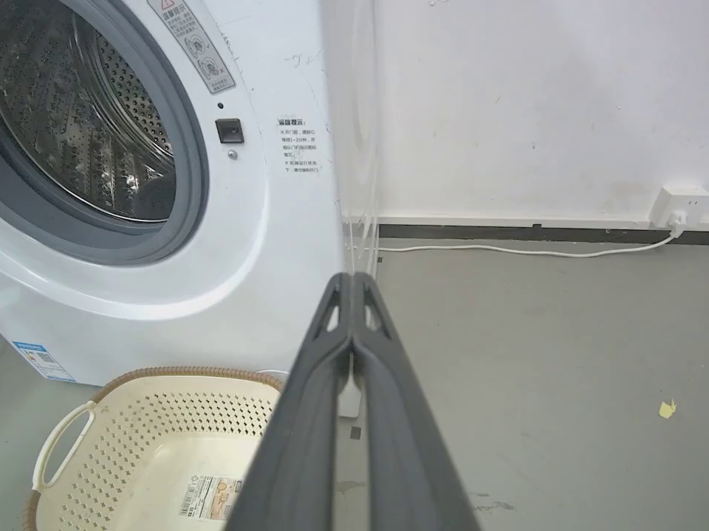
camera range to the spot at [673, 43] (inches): 25.7
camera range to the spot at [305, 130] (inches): 11.5
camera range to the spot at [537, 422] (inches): 23.1
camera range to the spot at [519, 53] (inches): 27.1
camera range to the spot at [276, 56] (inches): 10.2
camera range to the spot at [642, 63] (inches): 26.7
